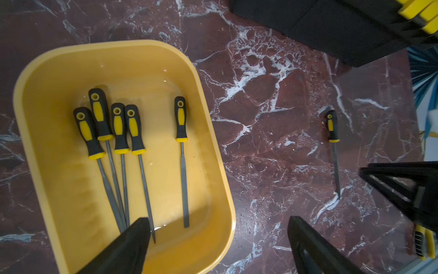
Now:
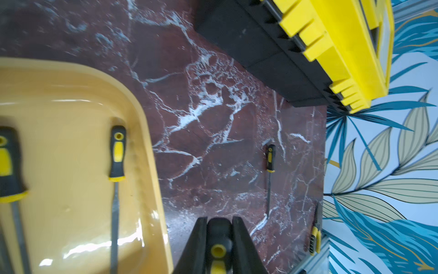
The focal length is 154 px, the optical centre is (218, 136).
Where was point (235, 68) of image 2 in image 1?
[274, 37]
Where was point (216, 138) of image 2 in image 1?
[263, 107]
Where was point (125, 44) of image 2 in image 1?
[178, 36]
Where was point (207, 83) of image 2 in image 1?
[248, 56]
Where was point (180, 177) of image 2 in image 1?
[232, 144]
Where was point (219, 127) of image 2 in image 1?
[265, 96]
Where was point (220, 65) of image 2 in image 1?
[258, 37]
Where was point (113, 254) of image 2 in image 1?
[184, 205]
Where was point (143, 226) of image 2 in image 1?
[206, 184]
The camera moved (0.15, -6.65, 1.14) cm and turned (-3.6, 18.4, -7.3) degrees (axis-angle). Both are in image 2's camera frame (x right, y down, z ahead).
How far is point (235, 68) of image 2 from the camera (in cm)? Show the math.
In image 1: (274, 37)
Lens distortion: small, but non-square pixels can throw off triangulation
Estimated depth ≈ 30.1 cm
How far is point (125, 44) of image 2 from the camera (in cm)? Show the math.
In image 1: (178, 36)
Lens distortion: small, but non-square pixels can throw off triangulation
Estimated depth ≈ 19.2 cm
